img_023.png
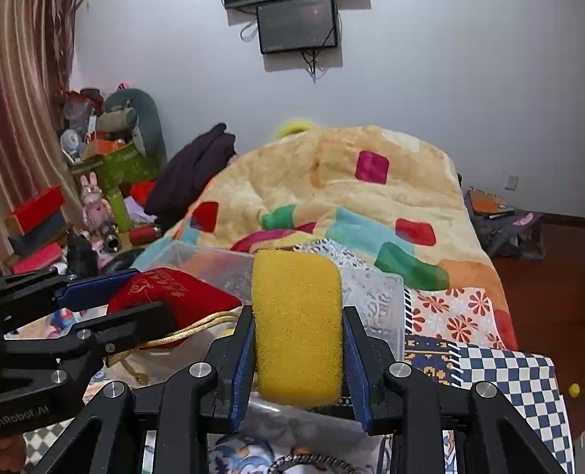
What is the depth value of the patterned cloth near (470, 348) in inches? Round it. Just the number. 10
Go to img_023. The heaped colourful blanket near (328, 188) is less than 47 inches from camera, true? Yes.
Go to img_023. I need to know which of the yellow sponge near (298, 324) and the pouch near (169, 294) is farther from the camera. pouch
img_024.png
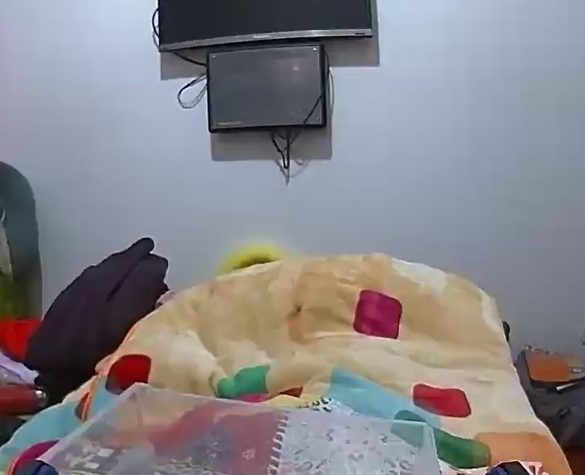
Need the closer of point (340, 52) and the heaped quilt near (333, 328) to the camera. heaped quilt near (333, 328)
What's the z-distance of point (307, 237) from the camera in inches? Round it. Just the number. 69
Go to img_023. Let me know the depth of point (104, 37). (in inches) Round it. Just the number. 54
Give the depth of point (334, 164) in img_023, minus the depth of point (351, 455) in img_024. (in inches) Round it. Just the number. 13
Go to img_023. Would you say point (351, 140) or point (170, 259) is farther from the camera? point (351, 140)
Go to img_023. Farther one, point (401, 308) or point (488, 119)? point (488, 119)
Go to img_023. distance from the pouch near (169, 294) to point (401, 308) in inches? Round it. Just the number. 7
